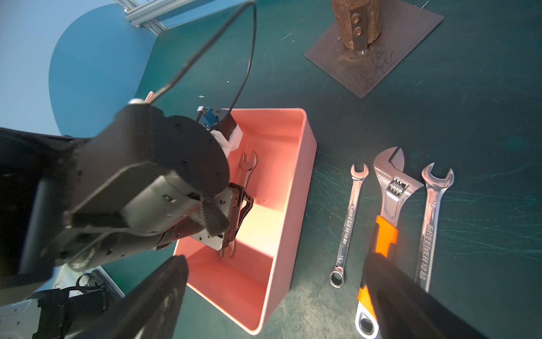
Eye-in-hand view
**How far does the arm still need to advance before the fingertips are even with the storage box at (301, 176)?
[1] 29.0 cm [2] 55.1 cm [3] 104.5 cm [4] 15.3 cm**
[4]

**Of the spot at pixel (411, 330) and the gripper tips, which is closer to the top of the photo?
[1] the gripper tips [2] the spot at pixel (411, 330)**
[1]

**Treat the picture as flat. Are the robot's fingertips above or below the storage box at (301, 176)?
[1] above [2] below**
[2]

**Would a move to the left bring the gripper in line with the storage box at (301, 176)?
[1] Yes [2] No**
[2]

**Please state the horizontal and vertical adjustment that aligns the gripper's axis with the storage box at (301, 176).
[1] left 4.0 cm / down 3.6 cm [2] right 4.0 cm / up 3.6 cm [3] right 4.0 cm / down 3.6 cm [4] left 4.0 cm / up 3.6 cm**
[3]

